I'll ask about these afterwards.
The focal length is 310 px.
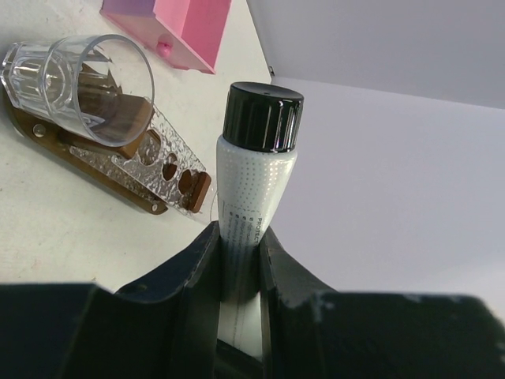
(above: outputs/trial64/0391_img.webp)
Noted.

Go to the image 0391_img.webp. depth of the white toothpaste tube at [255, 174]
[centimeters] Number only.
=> 11
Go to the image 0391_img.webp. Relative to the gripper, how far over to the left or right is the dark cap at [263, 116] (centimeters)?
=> right 1
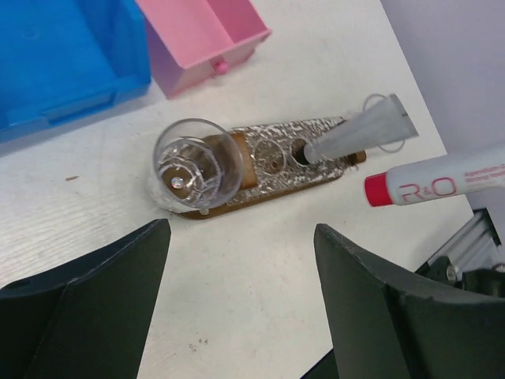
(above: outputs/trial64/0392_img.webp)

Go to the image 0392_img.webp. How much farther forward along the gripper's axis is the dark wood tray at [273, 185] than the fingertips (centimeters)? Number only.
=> 14
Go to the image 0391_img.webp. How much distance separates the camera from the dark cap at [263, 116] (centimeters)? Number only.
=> 10
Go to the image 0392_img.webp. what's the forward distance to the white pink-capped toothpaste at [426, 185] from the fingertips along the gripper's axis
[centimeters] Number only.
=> 6
